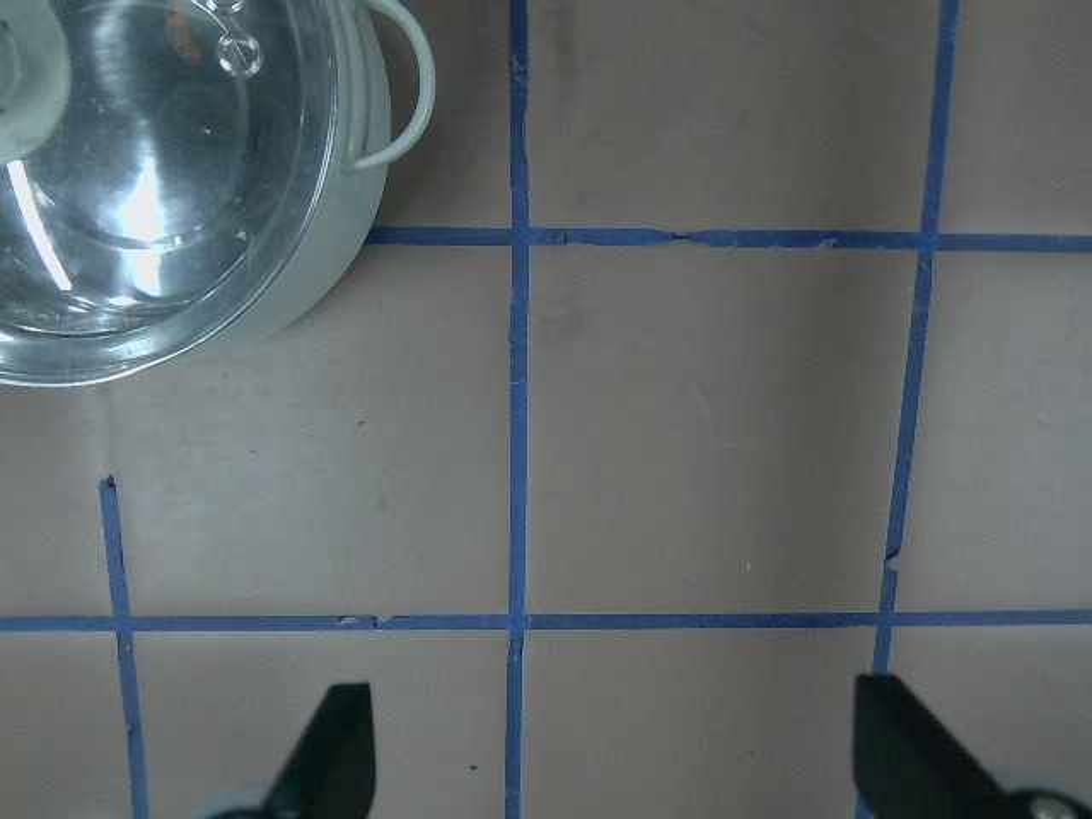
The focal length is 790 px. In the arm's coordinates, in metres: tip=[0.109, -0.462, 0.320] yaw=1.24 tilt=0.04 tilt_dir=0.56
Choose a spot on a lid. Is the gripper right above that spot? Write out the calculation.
Lid: at (168, 123)
Spot straight below the gripper: (554, 433)
Error right in the picture: about -0.192 m
Error up in the picture: about 0.170 m
Picture right, in the arm's axes = (cos(yaw), sin(yaw)) = (cos(1.24), sin(1.24)) = (0.325, 0.946)
Picture up, in the arm's axes = (-sin(yaw), cos(yaw)) = (-0.946, 0.325)
Move = error right * picture right + error up * picture up = -0.192 * (0.325, 0.946) + 0.170 * (-0.946, 0.325) = (-0.223, -0.126) m
Goal = tip + move = (0.109, -0.462) + (-0.223, -0.126) = (-0.114, -0.588) m
Length of the move = sqrt((-0.223)^2 + (-0.126)^2) = 0.256 m
Lined up (within 0.02 m)? 0.256 >= 0.02, so no
